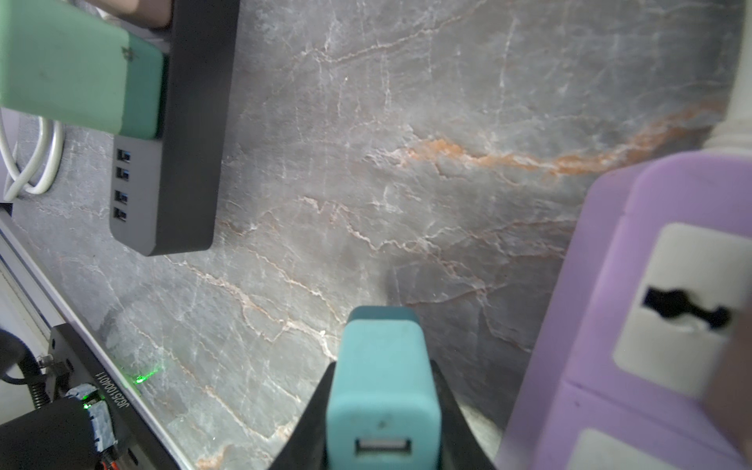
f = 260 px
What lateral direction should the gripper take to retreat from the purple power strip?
left

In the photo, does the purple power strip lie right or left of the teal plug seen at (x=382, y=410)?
right

